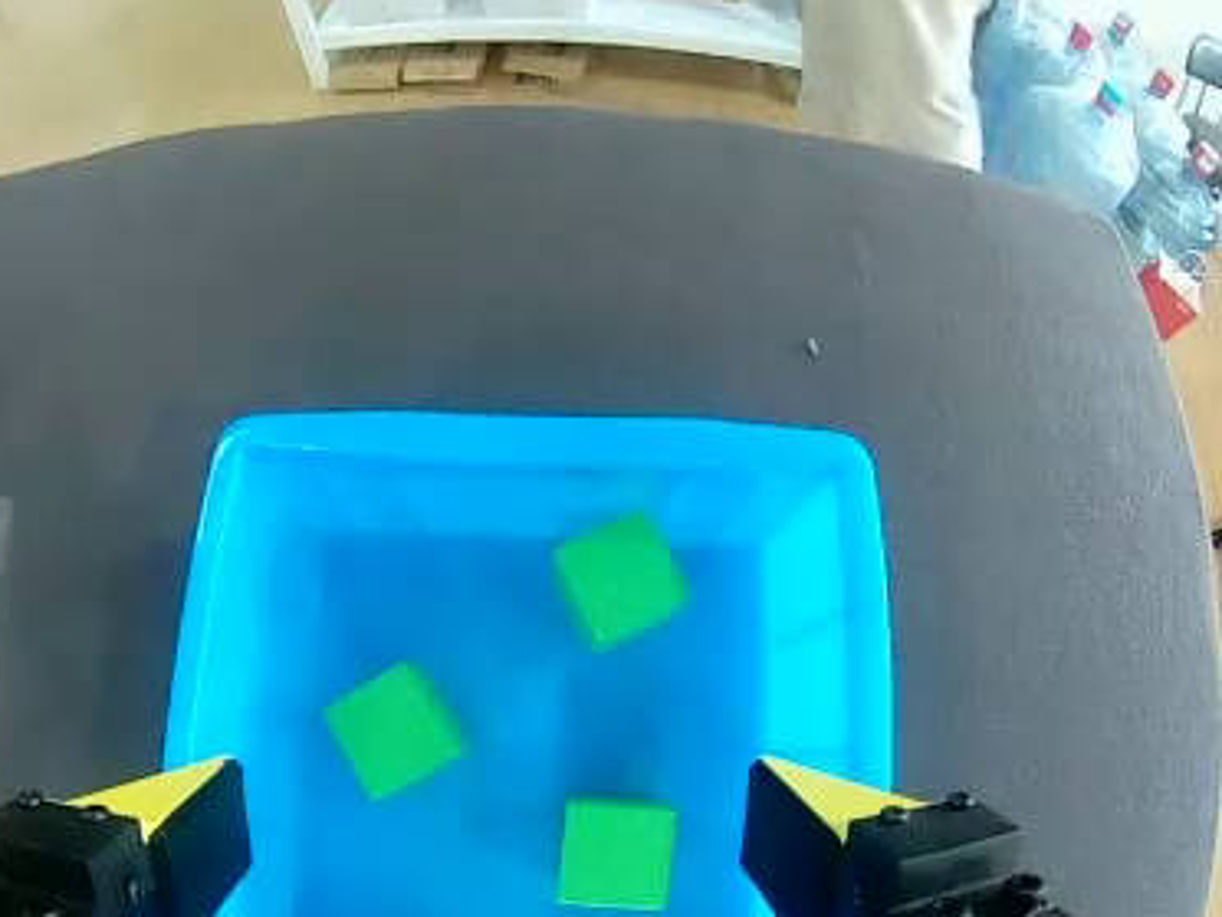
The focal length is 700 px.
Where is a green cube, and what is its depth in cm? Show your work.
Location: (392, 728)
Endpoints: (368, 685), (423, 778)
Span in pixels = sqrt((423 - 368)^2 + (778 - 685)^2) = 108 px
Actual span ≈ 3.1 cm
Distance = focal length * actual span / span in pixels = 700 * 3.1 / 108 = 20.1 cm
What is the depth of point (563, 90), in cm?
123.0
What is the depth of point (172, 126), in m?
1.350
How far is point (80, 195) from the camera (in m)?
0.310
